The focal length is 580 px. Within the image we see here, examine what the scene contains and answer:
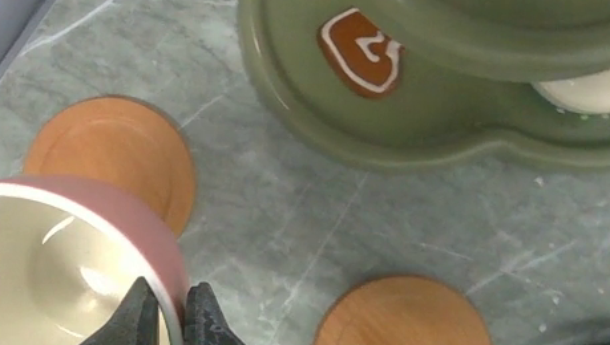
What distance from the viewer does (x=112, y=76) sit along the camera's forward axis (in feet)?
0.97

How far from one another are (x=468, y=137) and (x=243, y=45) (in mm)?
120

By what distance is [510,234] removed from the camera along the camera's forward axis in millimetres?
312

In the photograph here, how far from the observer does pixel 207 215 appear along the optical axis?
11.58 inches

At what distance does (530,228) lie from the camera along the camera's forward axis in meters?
0.31

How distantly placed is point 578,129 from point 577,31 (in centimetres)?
14.5

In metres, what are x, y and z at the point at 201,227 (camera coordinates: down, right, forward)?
(0.029, -0.054, 0.293)

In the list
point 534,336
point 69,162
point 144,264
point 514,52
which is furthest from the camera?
point 534,336

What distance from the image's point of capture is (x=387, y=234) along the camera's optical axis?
305 millimetres

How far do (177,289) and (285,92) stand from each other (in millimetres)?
180

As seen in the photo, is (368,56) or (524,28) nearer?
(524,28)

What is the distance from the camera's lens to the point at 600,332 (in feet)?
1.03

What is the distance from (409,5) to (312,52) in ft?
0.44

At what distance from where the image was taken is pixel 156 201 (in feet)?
0.94

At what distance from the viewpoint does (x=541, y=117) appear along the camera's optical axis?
30.9 centimetres

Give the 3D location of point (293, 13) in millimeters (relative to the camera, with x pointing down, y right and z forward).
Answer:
(-80, -8, 303)

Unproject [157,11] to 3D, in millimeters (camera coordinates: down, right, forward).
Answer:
(-85, -78, 302)

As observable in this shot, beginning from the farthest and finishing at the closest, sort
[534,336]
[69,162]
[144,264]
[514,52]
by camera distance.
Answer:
[534,336], [69,162], [514,52], [144,264]

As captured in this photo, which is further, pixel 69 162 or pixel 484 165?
pixel 484 165

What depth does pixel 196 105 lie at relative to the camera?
0.982ft

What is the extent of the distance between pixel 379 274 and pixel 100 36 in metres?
0.19

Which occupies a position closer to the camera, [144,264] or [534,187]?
[144,264]

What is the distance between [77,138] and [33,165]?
2.7 cm
